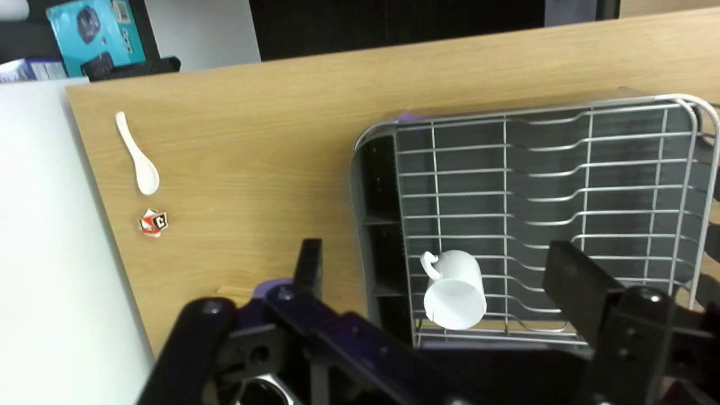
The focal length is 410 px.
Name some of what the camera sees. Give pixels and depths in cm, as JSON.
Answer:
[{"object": "rack", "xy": [550, 196], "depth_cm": 52.5}, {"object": "cup", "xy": [455, 293], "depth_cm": 50.1}]

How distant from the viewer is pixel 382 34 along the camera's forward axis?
1.215 m

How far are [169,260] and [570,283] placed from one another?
0.739 meters

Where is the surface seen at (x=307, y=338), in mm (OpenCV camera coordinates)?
(-12, 31, 96)

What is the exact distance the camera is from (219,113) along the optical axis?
24.31 inches

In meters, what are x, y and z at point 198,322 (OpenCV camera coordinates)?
(-0.040, 0.029, 0.101)

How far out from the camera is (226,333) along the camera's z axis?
99 mm

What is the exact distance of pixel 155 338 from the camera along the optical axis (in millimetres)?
835

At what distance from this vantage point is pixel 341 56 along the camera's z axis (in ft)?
1.794

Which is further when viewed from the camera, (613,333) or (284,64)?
(284,64)

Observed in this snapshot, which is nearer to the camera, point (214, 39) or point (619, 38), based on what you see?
point (619, 38)

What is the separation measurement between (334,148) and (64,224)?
481 mm

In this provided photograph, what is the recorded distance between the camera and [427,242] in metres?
0.578

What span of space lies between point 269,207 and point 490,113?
381mm

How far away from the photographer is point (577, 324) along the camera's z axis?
0.139 m

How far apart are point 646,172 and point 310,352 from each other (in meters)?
0.524

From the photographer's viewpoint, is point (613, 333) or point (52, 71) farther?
point (52, 71)

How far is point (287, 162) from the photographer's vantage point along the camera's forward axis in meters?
0.623
